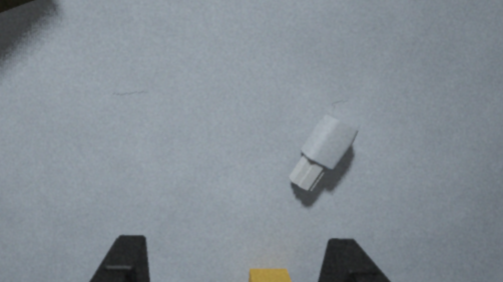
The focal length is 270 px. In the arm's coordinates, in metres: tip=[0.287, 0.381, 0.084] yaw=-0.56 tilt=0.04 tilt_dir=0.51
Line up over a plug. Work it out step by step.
Plug: at (323, 151)
Going straight down, the gripper lands at: (224, 187)
Offset right in the image ≈ 0.044 m
Offset up in the image ≈ 0.026 m
Image right, in the arm's axes = (cos(yaw), sin(yaw)) = (cos(-0.56), sin(-0.56)) = (0.847, -0.531)
Image up, in the arm's axes = (-sin(yaw), cos(yaw)) = (0.531, 0.847)
Move = offset right · image right + offset up · image up = 0.044 · (0.847, -0.531) + 0.026 · (0.531, 0.847) = (0.051, -0.001) m
New position = tip + move = (0.287, 0.381) + (0.051, -0.001) = (0.338, 0.380) m
Length of the move = √(0.051² + (-0.001)²) = 0.051 m
Lined up before moving (within 0.02 m)? 0.051 ≥ 0.02, so no
